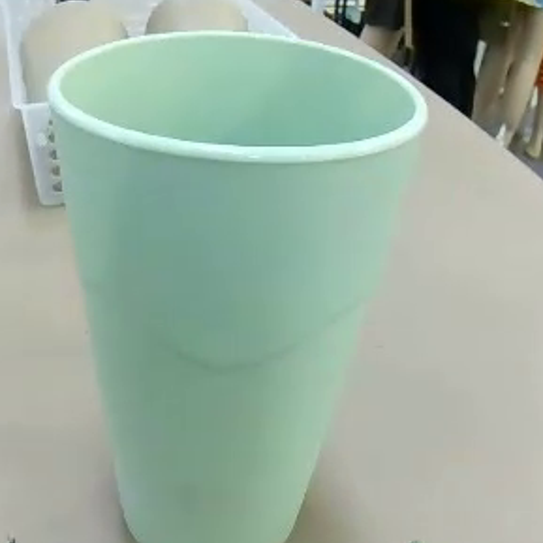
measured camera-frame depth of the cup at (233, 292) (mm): 141
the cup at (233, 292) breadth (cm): 7.3
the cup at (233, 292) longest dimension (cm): 14.4
